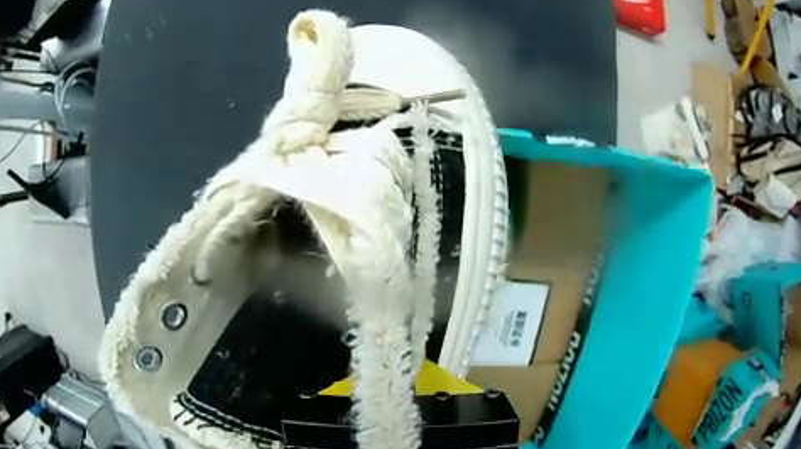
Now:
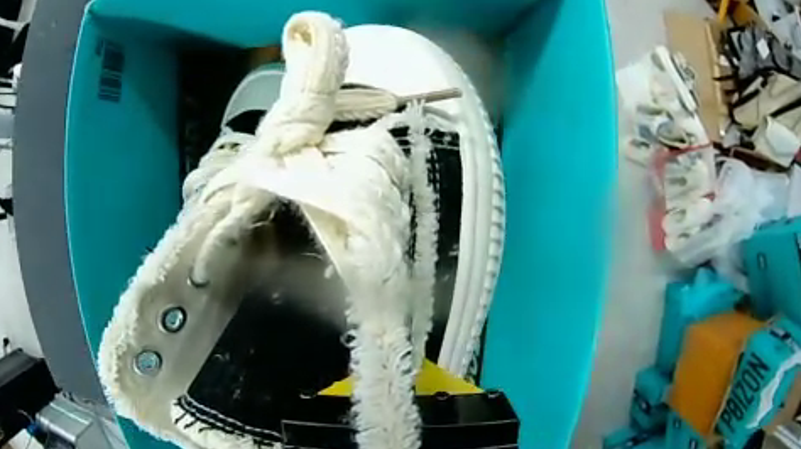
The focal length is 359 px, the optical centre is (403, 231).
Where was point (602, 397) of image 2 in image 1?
hidden
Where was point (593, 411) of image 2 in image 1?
hidden
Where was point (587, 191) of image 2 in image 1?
[668, 315]
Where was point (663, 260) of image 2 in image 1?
hidden
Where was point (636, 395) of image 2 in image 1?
hidden
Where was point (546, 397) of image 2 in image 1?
[622, 412]
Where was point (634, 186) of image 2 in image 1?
hidden
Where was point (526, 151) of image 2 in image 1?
[630, 270]
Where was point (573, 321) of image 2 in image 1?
[647, 375]
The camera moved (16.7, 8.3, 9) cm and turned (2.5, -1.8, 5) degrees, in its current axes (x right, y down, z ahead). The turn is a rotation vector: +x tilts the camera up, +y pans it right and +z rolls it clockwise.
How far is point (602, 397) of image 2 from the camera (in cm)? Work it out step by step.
Same point in image 1: hidden, so can't triangulate
Estimated depth: about 113.6 cm
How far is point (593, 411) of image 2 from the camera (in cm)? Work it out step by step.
Same point in image 1: hidden, so can't triangulate
Estimated depth: about 114.9 cm
